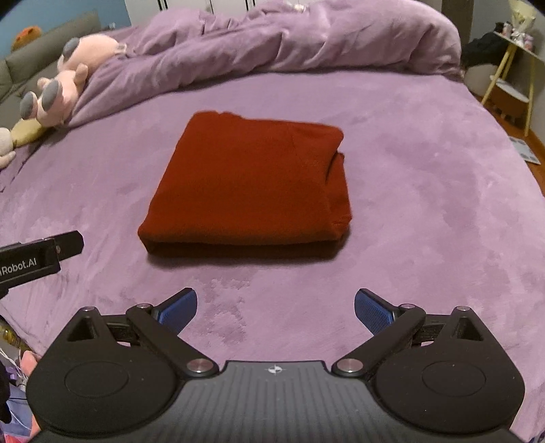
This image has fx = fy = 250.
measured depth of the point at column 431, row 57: 477 mm
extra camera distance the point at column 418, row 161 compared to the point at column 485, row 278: 127 mm
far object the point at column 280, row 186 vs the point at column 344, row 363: the point at column 280, row 186
